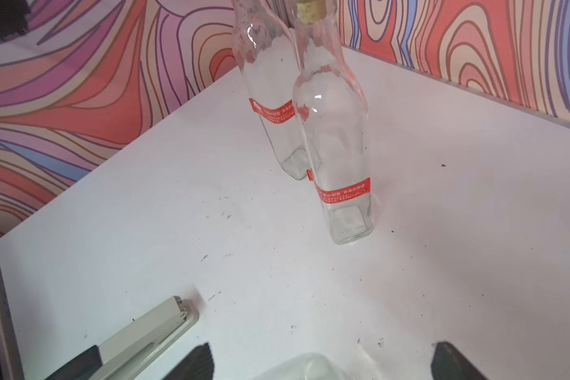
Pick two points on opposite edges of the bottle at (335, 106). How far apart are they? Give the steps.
Real span ~ 5.5 cm
Endpoints: (297, 115), (365, 100)
Apparent span = sqrt((365 - 297)**2 + (115 - 100)**2) = 70 px
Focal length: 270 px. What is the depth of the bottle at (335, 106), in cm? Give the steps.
Depth = focal length * real span / apparent span = 270 * 5.5 / 70 = 21.2 cm
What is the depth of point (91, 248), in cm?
42.0
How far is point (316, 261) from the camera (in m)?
0.35
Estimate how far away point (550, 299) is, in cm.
28.7
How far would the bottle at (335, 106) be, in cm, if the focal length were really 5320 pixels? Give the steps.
Depth = focal length * real span / apparent span = 5320 * 5.5 / 70 = 418.0 cm
